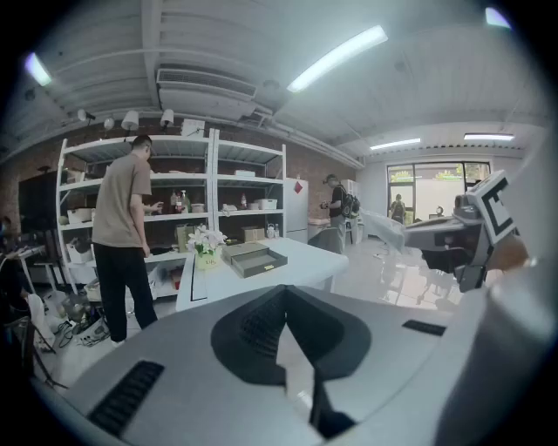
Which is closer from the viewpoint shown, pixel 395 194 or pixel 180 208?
pixel 180 208

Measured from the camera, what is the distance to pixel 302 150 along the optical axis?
2857 mm

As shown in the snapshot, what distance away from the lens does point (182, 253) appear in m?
1.211

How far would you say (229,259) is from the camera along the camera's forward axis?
643 mm

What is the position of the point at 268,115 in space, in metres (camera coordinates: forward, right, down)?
(1.820, -0.192, -1.784)

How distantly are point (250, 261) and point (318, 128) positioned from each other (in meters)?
3.260

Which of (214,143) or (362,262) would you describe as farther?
(362,262)

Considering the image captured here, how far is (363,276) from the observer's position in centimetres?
179.2

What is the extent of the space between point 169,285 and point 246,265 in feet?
4.861

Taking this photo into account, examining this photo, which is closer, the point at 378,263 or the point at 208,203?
the point at 208,203

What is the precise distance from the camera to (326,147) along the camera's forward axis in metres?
2.850

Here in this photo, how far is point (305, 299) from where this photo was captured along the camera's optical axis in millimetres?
84

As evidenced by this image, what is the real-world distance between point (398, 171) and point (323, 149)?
3.043m

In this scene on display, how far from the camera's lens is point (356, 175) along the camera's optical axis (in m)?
4.516

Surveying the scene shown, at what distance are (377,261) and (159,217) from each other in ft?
11.436

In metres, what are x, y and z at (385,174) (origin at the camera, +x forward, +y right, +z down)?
(3.705, 3.653, -1.677)

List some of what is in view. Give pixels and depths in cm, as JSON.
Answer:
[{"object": "open box", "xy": [254, 258], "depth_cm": 70.8}]

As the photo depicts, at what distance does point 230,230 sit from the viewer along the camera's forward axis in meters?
2.094
